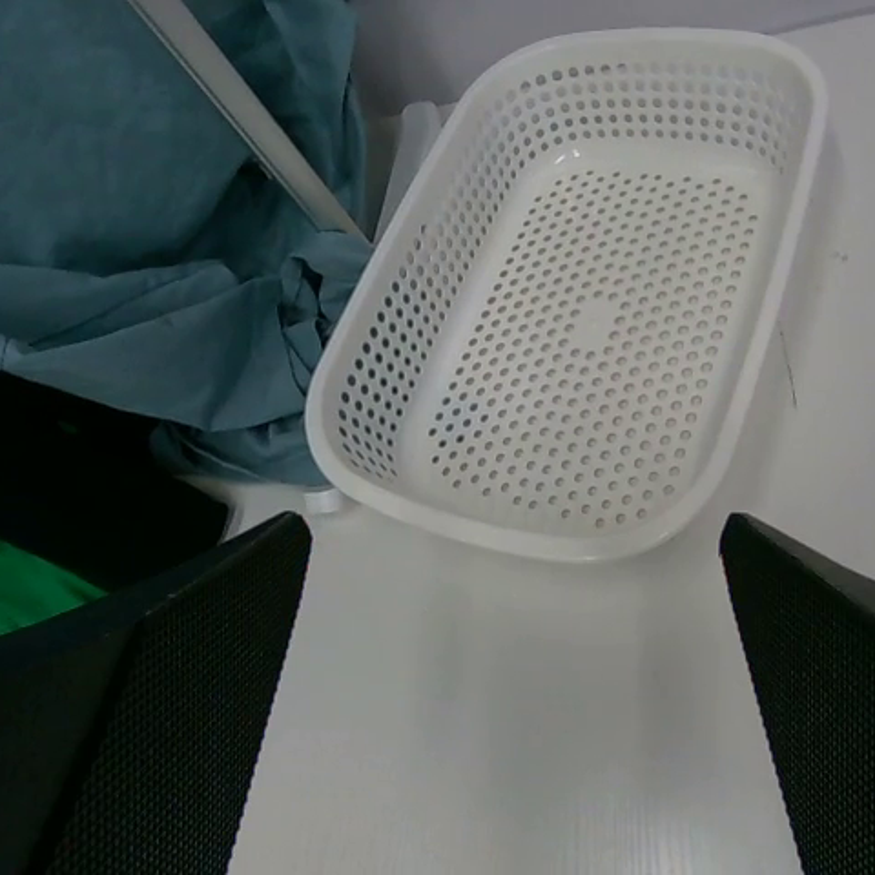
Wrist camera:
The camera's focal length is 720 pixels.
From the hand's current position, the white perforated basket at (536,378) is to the right.
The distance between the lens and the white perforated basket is 46.9 centimeters.
